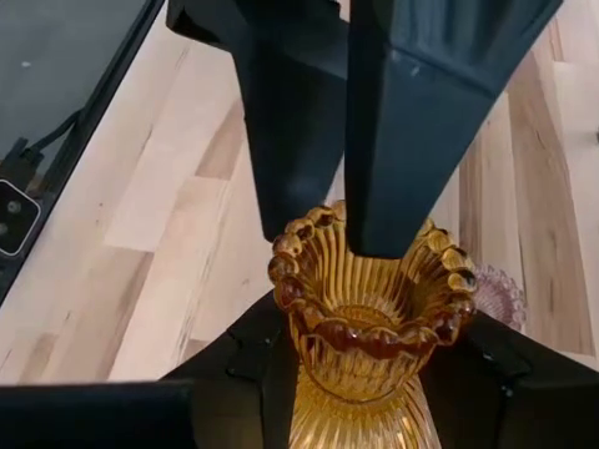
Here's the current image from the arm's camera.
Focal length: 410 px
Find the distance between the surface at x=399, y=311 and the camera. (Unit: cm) 9.4 cm from the camera.
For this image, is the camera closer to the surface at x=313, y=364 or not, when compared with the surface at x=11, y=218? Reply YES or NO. YES
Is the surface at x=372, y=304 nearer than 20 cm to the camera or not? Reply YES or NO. YES
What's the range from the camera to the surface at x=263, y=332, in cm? Somewhere near 7.4 cm.
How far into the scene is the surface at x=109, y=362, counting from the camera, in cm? 27.5 cm.
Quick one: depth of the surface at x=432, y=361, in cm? About 8.4 cm.
